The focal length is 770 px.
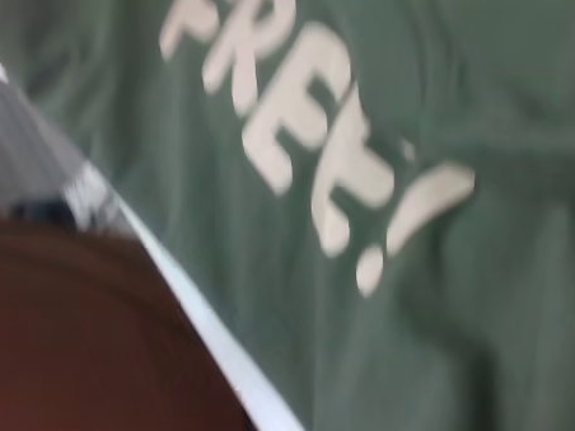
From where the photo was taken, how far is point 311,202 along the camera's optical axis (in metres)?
0.269

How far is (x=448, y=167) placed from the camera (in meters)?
0.231

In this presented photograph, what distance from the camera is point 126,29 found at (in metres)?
0.371

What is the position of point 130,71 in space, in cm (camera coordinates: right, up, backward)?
(-7.3, 6.7, -36.6)

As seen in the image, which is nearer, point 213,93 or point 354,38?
point 354,38

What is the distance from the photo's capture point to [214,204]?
0.992 feet

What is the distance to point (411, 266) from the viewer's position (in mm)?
230

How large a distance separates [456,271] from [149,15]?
212mm

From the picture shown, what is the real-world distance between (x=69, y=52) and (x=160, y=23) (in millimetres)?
69

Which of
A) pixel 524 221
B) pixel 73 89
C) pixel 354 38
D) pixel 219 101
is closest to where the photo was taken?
pixel 524 221

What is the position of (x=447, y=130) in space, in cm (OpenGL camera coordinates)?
(4.8, 2.6, -23.1)

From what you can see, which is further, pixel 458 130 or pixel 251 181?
pixel 251 181

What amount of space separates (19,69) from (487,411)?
0.328 metres

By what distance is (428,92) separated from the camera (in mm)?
240

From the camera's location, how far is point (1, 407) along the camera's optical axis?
58.7 centimetres

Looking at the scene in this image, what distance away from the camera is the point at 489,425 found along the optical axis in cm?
20.7

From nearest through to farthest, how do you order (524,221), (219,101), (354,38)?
(524,221), (354,38), (219,101)

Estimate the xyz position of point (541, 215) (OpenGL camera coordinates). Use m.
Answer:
(0.070, 0.000, -0.209)

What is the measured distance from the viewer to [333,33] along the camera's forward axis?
0.276m

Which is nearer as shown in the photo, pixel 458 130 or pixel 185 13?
pixel 458 130

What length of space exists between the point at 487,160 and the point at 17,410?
1.574 ft

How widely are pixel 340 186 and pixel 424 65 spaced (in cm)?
4.9
